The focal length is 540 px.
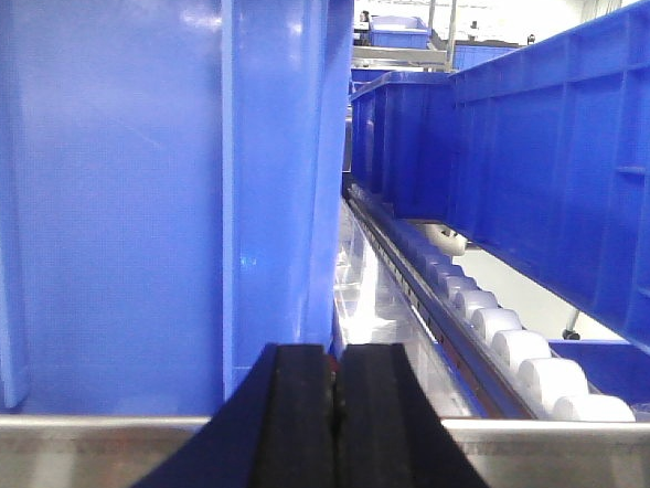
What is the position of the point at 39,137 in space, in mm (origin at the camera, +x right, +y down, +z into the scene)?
(-91, -34, 173)

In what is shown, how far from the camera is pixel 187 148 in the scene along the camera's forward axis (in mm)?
174

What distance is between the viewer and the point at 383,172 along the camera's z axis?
64.1cm

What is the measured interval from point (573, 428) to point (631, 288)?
0.091 m

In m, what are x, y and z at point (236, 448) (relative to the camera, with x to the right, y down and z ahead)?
(-0.012, 0.028, 0.076)

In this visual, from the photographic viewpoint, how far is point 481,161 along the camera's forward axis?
1.564ft

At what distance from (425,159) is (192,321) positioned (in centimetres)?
44.1

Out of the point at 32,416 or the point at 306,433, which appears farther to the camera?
the point at 32,416

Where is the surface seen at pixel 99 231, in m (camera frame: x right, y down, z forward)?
(-0.073, -0.004, 0.175)

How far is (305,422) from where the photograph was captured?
0.277 ft

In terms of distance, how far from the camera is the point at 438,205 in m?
0.592

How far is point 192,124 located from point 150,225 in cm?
3.6

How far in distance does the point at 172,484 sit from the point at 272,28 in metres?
0.144

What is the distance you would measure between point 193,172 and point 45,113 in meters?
0.048

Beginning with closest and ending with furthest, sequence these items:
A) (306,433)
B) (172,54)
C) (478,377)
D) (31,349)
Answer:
1. (306,433)
2. (172,54)
3. (31,349)
4. (478,377)

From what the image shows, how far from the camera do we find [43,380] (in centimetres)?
20.6

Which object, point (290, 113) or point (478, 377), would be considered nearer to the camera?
point (290, 113)

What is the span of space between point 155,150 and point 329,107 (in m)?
0.069

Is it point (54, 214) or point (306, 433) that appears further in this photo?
point (54, 214)

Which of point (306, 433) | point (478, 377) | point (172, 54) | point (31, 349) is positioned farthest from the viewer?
point (478, 377)

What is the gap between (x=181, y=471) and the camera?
0.072 meters

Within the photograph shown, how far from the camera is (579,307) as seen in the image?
332 millimetres

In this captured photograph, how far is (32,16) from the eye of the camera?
165mm
